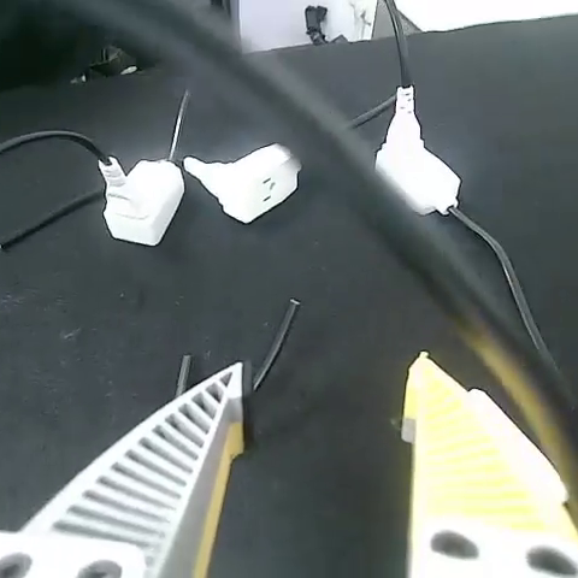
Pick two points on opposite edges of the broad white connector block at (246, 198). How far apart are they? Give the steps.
Real size ≈ 3.6 cm
Opposite edges: (241, 158), (250, 220)
Size in the image = sqrt((250 - 241)^2 + (220 - 158)^2) = 63 px
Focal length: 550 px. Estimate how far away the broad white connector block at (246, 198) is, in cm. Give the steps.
Distance = focal length * real size / size in the image = 550 * 3.6 / 63 = 31.4 cm
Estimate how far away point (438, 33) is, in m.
0.491
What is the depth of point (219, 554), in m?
0.210
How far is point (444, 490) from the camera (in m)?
0.085
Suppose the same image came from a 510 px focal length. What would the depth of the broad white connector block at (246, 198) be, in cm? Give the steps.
Distance = focal length * real size / size in the image = 510 * 3.6 / 63 = 29.1 cm
